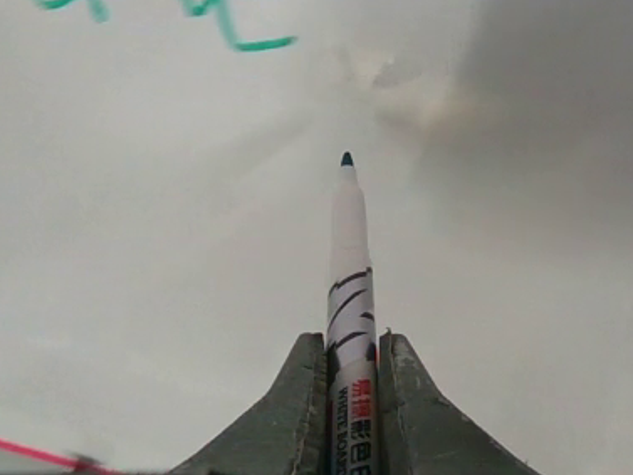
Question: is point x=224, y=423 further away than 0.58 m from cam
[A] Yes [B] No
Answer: B

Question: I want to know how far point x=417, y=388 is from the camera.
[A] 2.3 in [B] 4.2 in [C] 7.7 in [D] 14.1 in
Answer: B

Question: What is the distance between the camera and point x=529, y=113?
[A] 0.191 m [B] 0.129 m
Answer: A

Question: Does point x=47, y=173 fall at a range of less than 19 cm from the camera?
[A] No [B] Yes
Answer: A

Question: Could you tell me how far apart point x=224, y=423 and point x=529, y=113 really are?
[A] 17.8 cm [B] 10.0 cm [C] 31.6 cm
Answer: A

